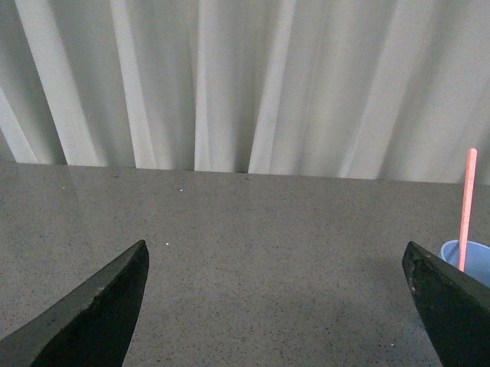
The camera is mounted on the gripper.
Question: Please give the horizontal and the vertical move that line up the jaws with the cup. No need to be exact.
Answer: Right: 263 mm and down: 184 mm

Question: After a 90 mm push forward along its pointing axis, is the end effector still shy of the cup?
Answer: Yes

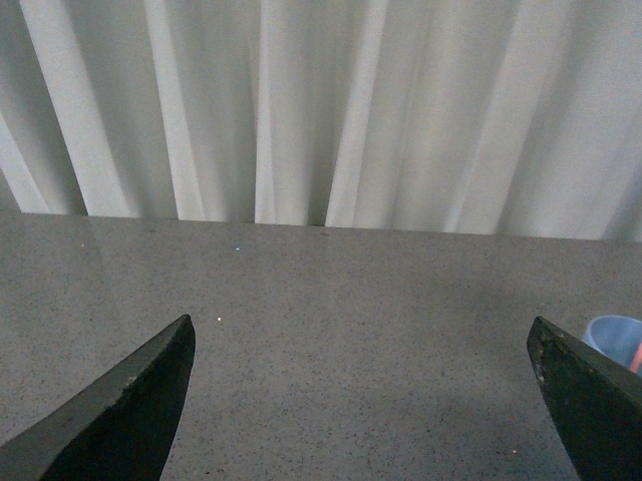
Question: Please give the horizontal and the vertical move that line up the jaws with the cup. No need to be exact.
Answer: Right: 257 mm and down: 180 mm

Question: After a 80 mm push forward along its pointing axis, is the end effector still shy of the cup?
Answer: Yes

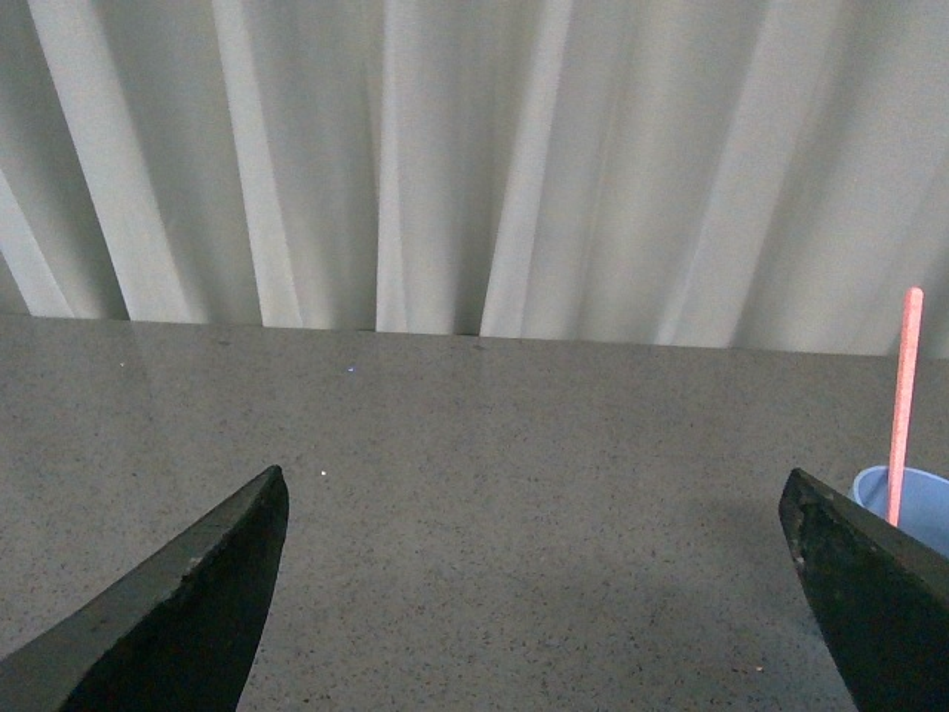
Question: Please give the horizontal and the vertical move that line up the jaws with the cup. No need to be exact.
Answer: Right: 263 mm and down: 180 mm

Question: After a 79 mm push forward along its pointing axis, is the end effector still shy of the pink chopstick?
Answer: Yes

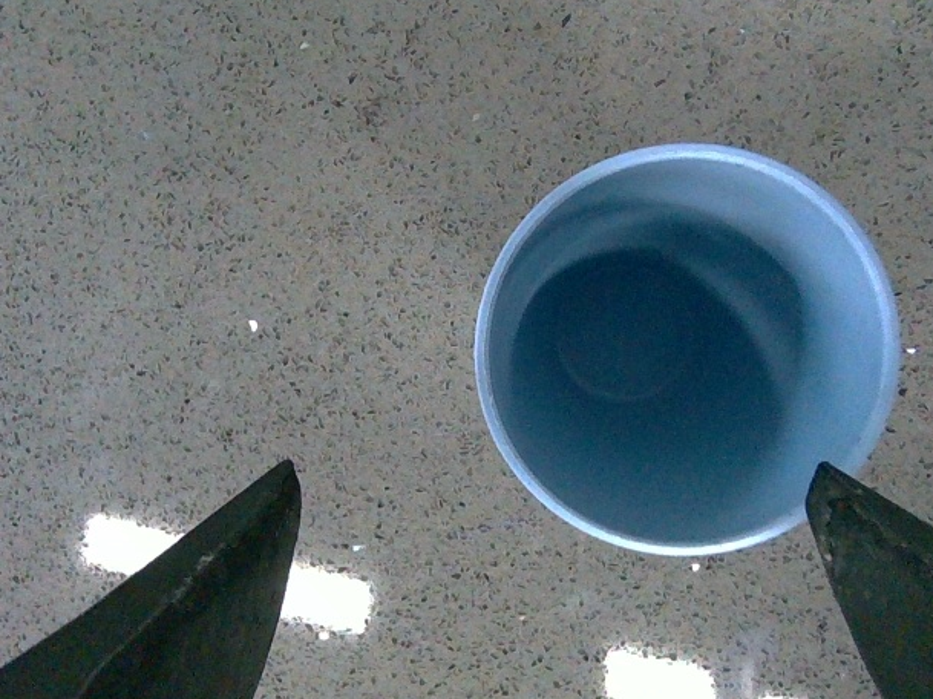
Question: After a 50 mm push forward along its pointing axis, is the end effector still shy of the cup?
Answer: Yes

